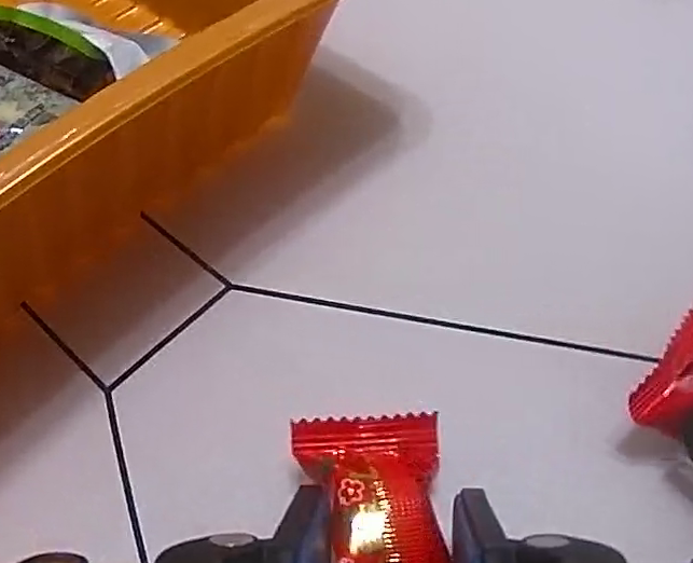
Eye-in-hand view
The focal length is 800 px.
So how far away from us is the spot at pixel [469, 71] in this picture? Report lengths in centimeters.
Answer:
28.0 cm.
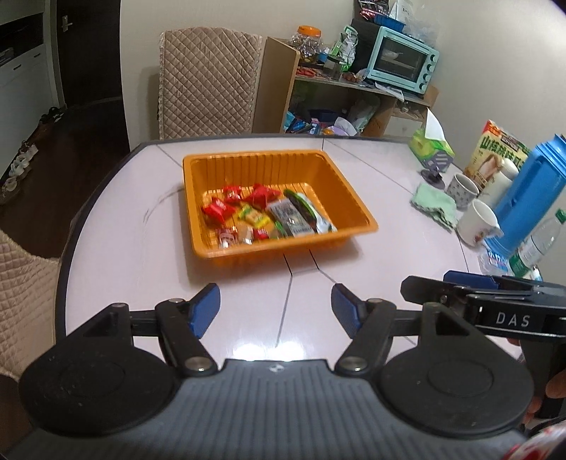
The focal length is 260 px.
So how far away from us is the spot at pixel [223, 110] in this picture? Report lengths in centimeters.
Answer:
112.0 cm.
